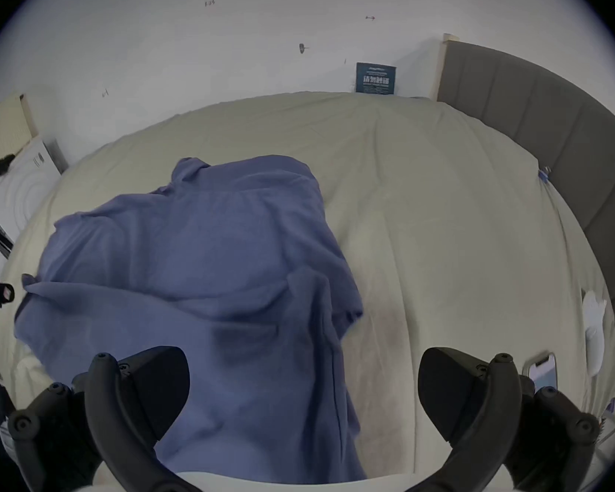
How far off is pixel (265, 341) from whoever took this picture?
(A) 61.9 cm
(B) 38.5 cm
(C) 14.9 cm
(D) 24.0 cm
C
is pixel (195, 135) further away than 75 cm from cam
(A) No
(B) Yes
A
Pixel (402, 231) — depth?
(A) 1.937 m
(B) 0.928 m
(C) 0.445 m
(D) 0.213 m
D
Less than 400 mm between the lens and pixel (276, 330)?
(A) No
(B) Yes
B
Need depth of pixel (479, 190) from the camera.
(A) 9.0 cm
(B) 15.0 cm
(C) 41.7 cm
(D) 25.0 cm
D
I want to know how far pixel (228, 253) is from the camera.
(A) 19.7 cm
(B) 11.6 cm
A
